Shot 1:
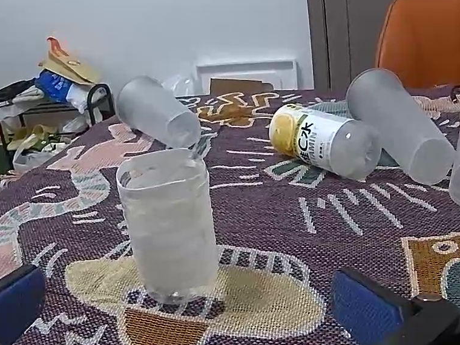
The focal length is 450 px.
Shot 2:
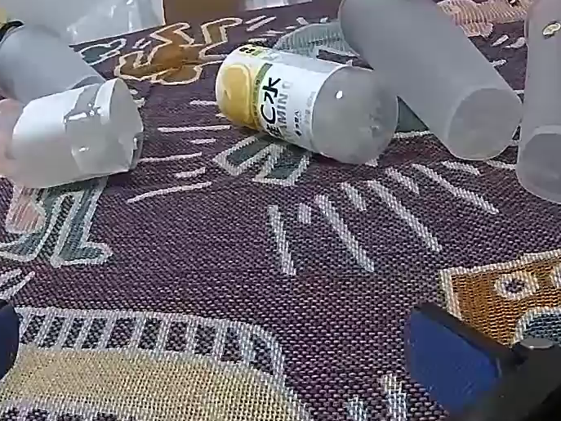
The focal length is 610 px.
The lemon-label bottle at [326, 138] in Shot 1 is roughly 6 centimeters across.
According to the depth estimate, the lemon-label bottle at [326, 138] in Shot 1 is 45 centimeters from the camera.
